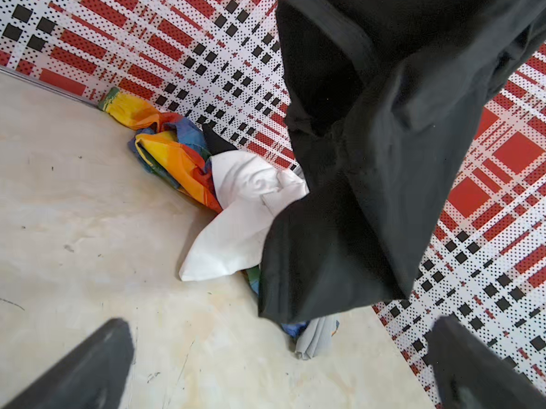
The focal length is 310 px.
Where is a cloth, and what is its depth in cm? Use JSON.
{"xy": [167, 146], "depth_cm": 49.4}
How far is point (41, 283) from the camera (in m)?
0.292
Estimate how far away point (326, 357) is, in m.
0.513
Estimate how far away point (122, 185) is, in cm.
45.6
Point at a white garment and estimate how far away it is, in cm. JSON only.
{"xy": [256, 190], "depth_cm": 54.8}
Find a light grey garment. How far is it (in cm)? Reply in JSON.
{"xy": [315, 339], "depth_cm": 45.9}
